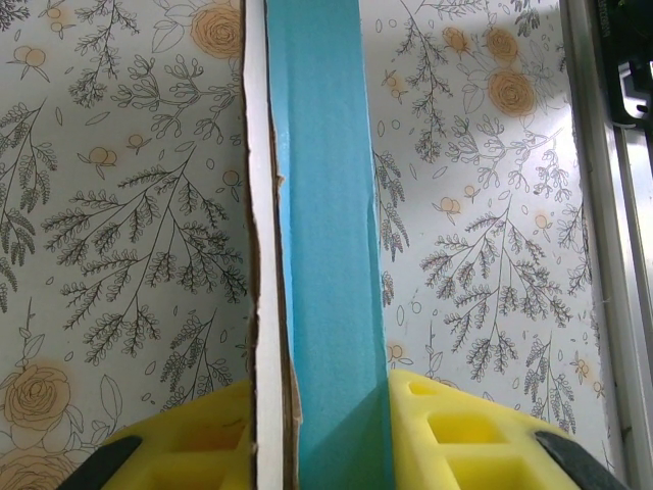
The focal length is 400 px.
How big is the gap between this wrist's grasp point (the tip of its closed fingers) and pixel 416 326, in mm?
143

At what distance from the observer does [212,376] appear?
0.198m

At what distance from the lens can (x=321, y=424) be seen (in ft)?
0.249

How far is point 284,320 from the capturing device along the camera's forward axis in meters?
0.075

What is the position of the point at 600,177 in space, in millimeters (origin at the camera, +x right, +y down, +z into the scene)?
(197, -50, 287)

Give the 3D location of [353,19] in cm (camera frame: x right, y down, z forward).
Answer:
(0.6, -5.6, 9.8)

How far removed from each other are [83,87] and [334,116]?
0.195 metres

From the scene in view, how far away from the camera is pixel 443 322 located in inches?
9.14

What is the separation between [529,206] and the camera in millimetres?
266

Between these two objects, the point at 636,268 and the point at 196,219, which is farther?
the point at 636,268

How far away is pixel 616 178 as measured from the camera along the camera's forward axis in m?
0.290

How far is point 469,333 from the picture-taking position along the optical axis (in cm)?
23.4

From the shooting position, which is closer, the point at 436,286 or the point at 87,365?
the point at 87,365

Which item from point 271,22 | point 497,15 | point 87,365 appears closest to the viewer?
point 271,22

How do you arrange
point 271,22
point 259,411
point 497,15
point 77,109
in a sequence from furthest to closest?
point 497,15 > point 77,109 > point 271,22 > point 259,411

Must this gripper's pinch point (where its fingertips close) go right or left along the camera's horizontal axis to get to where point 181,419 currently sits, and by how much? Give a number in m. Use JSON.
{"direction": "left", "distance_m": 0.028}

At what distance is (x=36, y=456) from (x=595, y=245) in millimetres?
341

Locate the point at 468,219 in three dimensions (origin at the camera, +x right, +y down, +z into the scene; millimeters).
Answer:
(88, -16, 253)

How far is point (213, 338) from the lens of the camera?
0.662 ft

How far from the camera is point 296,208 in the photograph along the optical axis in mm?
84

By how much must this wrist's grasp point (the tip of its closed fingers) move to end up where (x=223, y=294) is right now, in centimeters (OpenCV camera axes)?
(-5.7, -0.9, 11.4)

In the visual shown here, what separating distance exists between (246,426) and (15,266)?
0.184m

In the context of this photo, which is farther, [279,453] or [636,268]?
[636,268]

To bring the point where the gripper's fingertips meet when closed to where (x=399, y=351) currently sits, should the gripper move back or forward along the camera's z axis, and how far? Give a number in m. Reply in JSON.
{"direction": "forward", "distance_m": 0.128}

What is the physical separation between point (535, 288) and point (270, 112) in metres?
0.227

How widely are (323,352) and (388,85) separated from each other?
22.8cm
